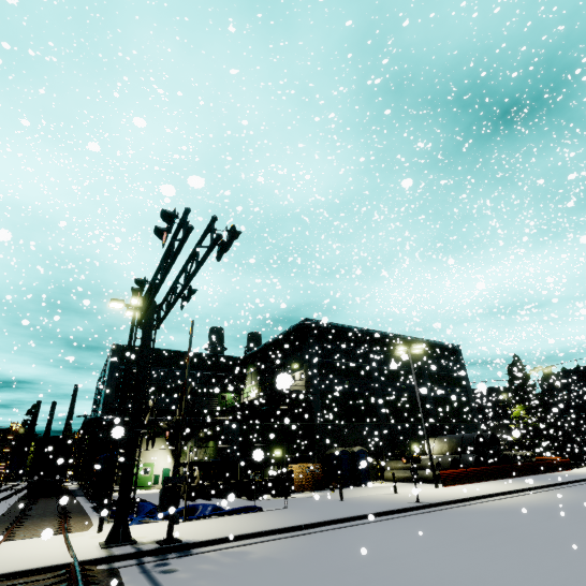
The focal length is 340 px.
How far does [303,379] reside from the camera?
1316 inches

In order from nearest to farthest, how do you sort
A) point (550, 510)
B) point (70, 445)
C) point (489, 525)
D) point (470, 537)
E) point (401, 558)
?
point (401, 558), point (470, 537), point (489, 525), point (550, 510), point (70, 445)

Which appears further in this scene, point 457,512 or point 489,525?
point 457,512

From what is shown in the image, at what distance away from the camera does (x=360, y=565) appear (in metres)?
9.04

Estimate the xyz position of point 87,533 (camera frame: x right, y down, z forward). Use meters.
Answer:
(-8.10, 9.53, 13.37)

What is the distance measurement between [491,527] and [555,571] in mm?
5222

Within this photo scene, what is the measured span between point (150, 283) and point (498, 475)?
2936cm

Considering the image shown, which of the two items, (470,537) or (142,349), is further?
(142,349)

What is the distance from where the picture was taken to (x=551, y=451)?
4918cm

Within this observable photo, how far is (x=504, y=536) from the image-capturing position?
37.0 feet

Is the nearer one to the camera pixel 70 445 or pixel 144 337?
pixel 144 337

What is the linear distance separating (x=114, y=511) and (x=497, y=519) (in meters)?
18.1

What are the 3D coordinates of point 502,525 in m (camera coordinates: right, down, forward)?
(7.79, 8.70, 12.83)

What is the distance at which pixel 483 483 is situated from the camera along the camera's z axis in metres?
24.9

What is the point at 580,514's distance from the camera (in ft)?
46.2

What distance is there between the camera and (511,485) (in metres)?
22.8

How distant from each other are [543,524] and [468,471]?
549 inches

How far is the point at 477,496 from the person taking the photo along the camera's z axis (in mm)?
18671

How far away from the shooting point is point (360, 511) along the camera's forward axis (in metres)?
15.6

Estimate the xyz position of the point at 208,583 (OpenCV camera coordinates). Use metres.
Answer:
(-2.03, 7.01, 8.20)

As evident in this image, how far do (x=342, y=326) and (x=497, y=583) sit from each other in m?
27.7

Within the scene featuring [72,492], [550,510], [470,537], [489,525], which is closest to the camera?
[470,537]

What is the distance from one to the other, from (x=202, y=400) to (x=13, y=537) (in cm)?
2850
